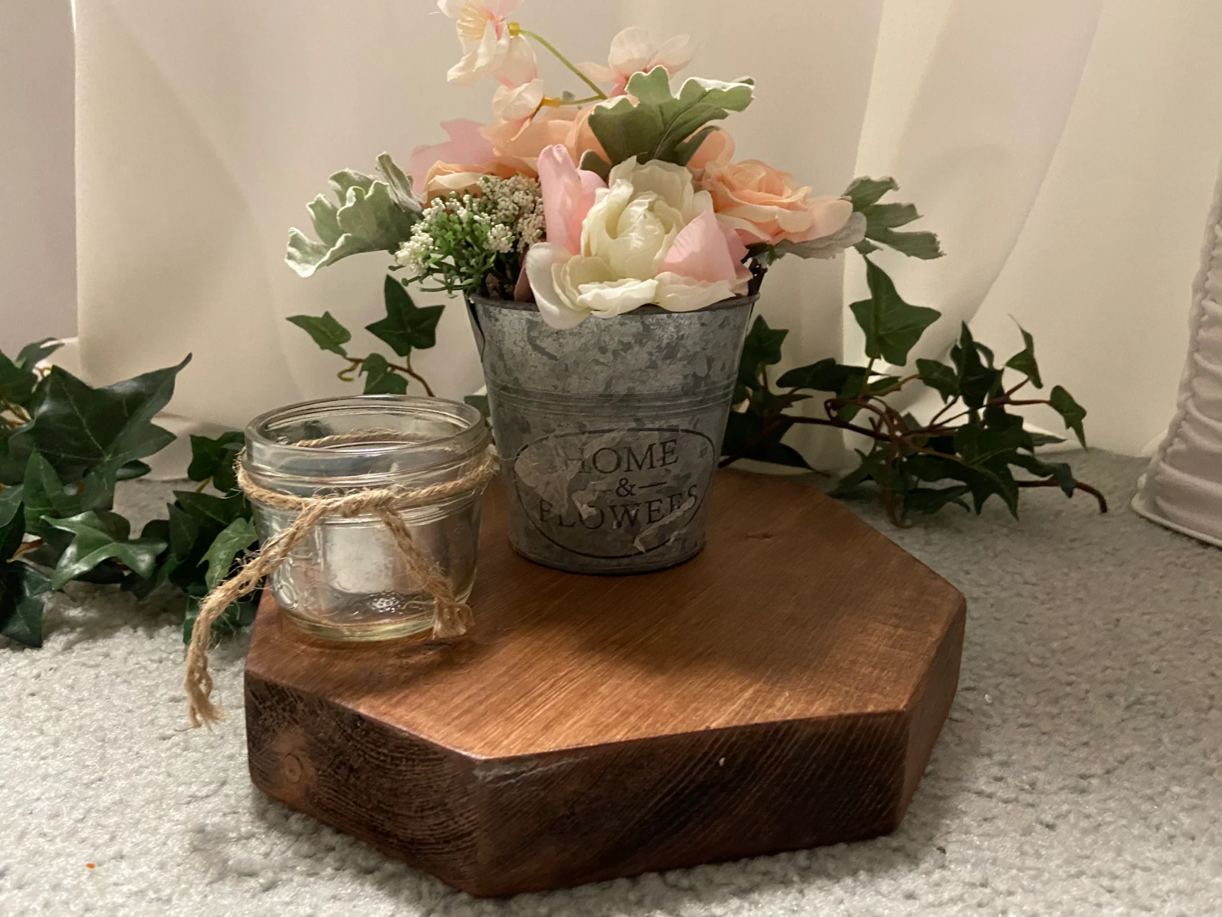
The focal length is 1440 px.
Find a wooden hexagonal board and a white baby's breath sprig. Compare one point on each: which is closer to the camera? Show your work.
Wooden hexagonal board: pixel (627, 707), depth ≈ 39.0 cm
White baby's breath sprig: pixel (475, 236), depth ≈ 43.2 cm
Depths: 39.0 < 43.2
Closer: wooden hexagonal board
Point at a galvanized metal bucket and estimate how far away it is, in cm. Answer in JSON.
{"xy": [608, 428], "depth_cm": 45.3}
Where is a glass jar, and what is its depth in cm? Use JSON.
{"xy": [364, 547], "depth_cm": 42.4}
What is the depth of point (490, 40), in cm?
42.5
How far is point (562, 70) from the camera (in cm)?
58.1
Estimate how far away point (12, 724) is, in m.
0.443
